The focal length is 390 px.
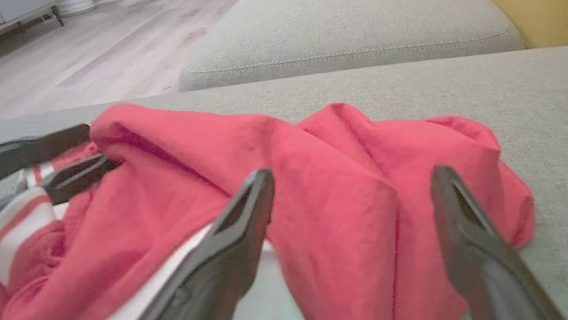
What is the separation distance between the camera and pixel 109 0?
11.448ft

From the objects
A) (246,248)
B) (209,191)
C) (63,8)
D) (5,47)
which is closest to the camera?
(246,248)

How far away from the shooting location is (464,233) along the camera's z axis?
3.04 inches

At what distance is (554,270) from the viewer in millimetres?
163

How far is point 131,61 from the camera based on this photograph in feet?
6.246

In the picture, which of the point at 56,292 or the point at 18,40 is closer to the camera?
the point at 56,292

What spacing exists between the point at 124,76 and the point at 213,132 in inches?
67.65

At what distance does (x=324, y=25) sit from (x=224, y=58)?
16.6 centimetres

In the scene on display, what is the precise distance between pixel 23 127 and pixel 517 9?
0.701 metres

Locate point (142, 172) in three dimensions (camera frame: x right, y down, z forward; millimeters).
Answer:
(-59, 5, 176)

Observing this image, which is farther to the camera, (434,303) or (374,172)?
(374,172)

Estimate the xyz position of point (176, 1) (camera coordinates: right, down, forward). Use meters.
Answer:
(-0.773, -1.162, 2.951)

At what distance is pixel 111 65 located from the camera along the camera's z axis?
6.301 ft

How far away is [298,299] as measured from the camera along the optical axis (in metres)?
0.132

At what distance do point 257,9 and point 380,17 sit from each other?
263 millimetres

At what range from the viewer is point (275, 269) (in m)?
0.131

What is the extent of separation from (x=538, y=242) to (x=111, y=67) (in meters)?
1.979

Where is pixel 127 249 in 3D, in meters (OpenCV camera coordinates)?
(-0.052, 0.030, 0.141)

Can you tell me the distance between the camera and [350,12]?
0.625 metres

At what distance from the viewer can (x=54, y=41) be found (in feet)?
8.376

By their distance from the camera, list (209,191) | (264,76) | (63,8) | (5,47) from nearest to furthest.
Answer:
(209,191)
(264,76)
(5,47)
(63,8)

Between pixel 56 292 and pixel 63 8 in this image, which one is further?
pixel 63 8

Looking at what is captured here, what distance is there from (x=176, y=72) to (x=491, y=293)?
1711mm
